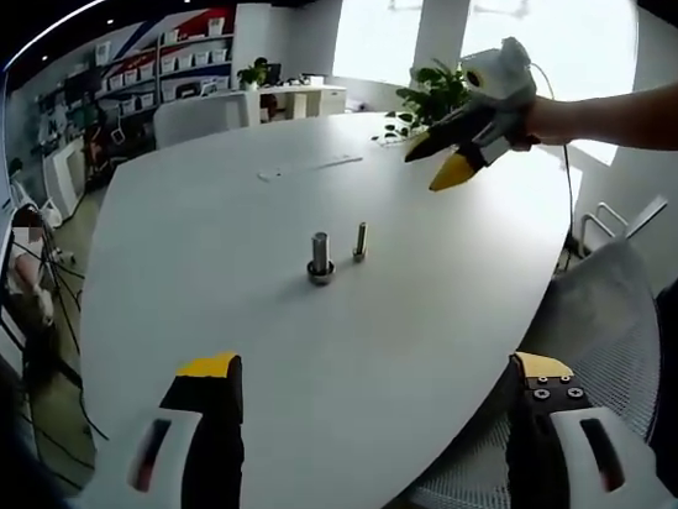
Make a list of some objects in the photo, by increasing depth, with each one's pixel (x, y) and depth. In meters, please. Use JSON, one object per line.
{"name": "silver metal bolt", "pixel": [320, 240], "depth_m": 0.303}
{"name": "silver metal bolt", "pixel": [359, 250], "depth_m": 0.375}
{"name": "green potted plant", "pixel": [439, 90], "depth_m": 0.841}
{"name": "green potted plant", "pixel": [252, 77], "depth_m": 2.410}
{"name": "white storage bin", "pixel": [185, 61], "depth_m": 2.664}
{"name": "white storage bin", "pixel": [201, 58], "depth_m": 2.844}
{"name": "white storage bin", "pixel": [217, 56], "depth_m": 3.006}

